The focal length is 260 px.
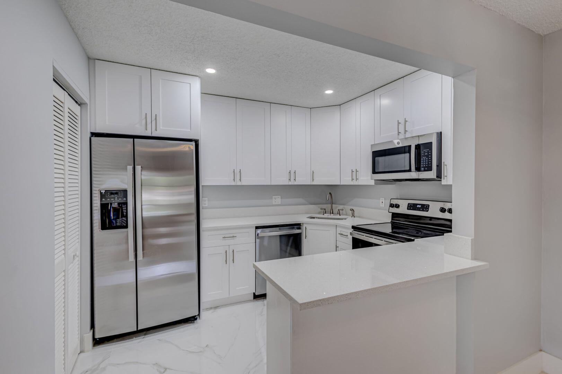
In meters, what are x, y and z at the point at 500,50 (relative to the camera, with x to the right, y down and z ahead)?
(1.34, -0.84, 1.59)

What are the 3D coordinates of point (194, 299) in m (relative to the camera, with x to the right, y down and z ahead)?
(-0.85, 1.11, 2.54)

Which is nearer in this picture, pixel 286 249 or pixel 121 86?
pixel 121 86

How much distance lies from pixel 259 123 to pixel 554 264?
3010mm

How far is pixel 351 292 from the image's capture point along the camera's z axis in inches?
42.0

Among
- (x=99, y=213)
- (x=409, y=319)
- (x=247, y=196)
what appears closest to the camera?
(x=409, y=319)

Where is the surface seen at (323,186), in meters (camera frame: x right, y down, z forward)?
(0.67, -0.01, 4.11)

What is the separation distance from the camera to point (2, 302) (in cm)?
86

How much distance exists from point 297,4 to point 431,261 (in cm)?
144

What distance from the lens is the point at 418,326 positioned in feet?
4.64

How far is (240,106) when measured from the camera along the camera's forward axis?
3264mm

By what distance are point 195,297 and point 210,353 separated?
0.59 m

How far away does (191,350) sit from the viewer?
2.13 meters

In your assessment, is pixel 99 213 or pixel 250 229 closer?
pixel 99 213

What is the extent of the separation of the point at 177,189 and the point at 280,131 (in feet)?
5.40

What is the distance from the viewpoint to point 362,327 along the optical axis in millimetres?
1258

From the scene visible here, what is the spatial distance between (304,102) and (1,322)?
10.7 ft

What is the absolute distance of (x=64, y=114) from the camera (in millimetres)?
1691

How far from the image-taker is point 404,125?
2545 mm

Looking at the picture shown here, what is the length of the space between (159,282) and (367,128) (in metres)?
2.73

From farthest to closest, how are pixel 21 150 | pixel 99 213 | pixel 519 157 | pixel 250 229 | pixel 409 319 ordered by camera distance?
pixel 250 229
pixel 99 213
pixel 519 157
pixel 409 319
pixel 21 150

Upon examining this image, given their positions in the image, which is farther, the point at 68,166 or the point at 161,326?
the point at 161,326

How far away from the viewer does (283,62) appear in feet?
7.54
